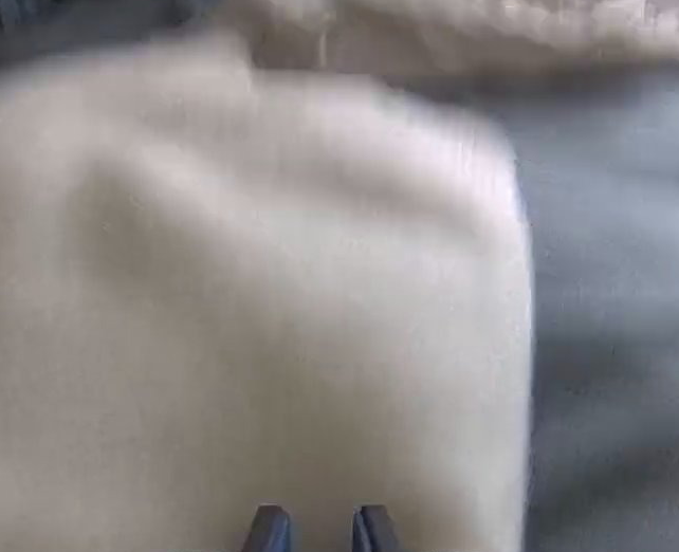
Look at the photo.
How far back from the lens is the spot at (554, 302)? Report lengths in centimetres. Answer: 28.0 cm
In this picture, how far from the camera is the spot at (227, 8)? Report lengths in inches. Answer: 21.3 in
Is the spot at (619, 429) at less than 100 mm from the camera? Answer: No
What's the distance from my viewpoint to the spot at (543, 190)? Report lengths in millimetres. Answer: 368 mm
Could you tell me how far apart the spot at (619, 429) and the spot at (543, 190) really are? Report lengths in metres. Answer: 0.168 m
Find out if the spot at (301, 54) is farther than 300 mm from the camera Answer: Yes
